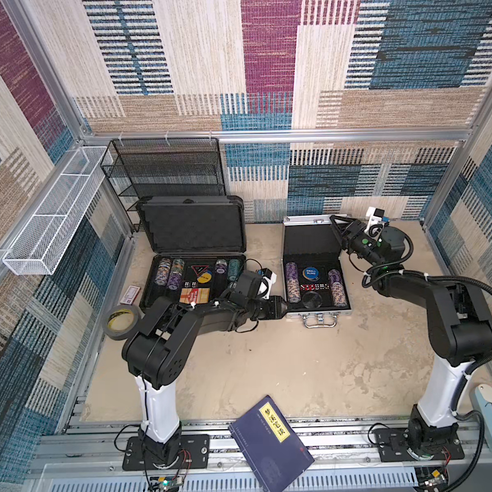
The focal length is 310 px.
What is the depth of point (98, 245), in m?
1.055
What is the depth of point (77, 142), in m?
0.933
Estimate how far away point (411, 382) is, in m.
0.852
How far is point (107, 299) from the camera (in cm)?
108.2
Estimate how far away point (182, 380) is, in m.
0.862
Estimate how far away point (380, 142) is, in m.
1.009
